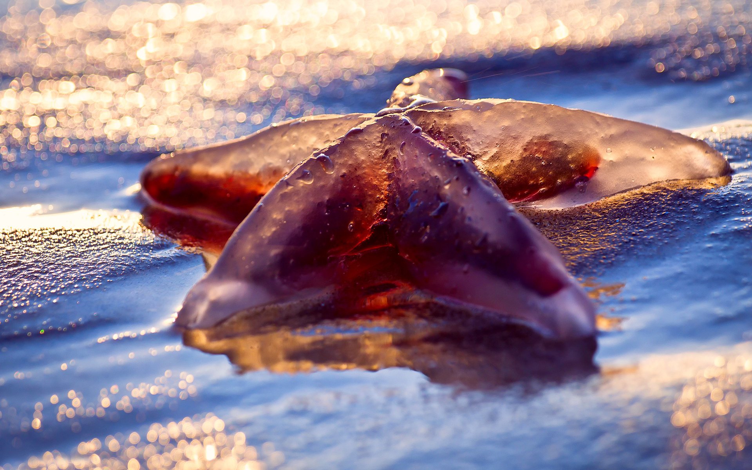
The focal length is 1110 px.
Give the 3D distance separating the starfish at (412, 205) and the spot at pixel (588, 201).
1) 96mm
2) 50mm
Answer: 2
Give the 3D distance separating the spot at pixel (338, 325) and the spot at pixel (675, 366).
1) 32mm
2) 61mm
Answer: 2
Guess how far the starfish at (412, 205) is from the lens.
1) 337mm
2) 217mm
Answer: 2
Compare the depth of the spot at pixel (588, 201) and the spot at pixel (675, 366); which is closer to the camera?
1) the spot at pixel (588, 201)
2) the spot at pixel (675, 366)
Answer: 2
